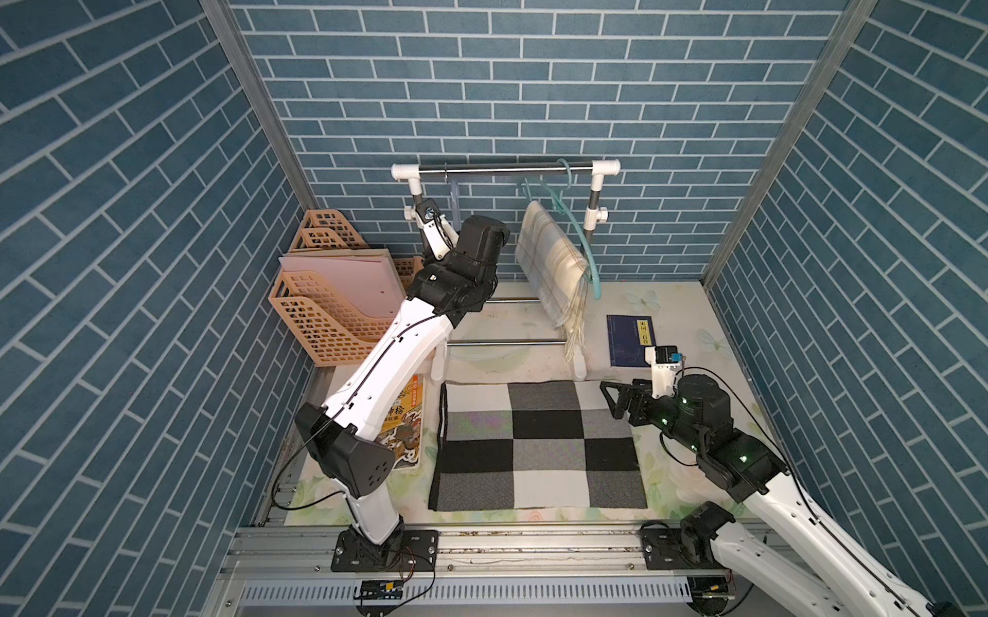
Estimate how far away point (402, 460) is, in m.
0.855
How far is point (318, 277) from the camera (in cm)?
88.7
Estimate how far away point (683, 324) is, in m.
1.140
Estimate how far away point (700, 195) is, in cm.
103.3
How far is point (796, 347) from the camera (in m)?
0.887
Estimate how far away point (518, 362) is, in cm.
103.4
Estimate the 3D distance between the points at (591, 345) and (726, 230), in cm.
53.5
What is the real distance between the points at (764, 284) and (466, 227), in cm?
87.1
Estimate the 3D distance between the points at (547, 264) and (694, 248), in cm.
57.3
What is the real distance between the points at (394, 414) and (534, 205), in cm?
61.0
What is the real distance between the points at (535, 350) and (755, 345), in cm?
60.0
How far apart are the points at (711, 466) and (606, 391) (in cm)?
22.4
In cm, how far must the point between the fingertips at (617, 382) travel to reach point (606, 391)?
4.5
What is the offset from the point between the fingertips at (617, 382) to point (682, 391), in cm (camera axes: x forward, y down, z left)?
-19.1, -2.1, -4.5
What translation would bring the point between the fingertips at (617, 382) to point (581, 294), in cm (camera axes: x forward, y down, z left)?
9.5, -18.1, 5.5
